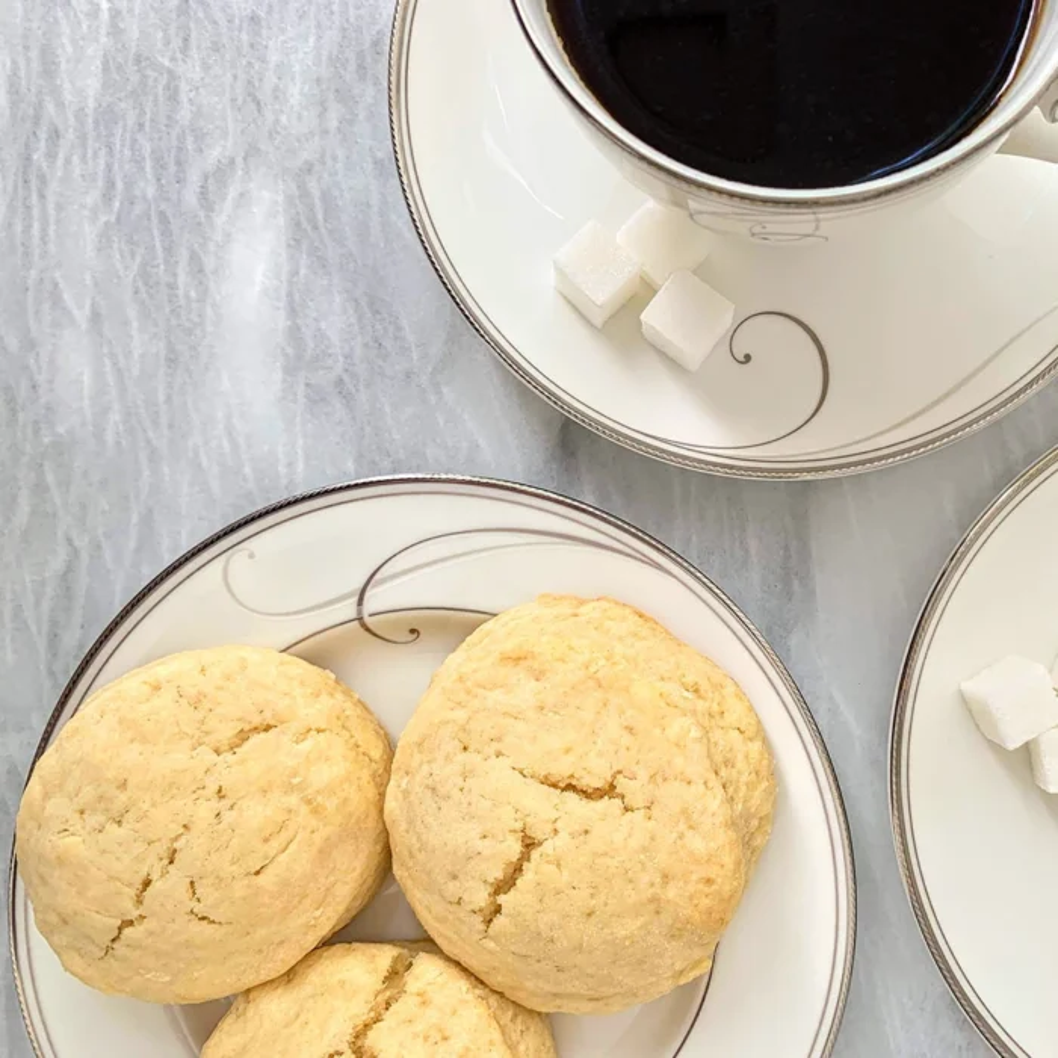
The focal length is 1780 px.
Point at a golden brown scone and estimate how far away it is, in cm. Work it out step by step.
Location: (579, 806)
Endpoints: (573, 1011), (585, 600)
Apparent span = sqrt((585 - 573)**2 + (1011 - 600)**2) = 411 px
True span ~ 7.3 cm
Depth = focal length * true span / apparent span = 1780 * 7.3 / 411 = 31.6 cm
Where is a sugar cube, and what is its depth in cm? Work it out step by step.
Location: (596, 274)
Endpoints: (584, 227), (608, 318)
Apparent span = sqrt((608 - 584)**2 + (318 - 227)**2) = 94 px
True span ~ 1.7 cm
Depth = focal length * true span / apparent span = 1780 * 1.7 / 94 = 32.2 cm
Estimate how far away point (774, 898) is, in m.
0.333
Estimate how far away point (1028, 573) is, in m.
0.337
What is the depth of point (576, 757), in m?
0.317
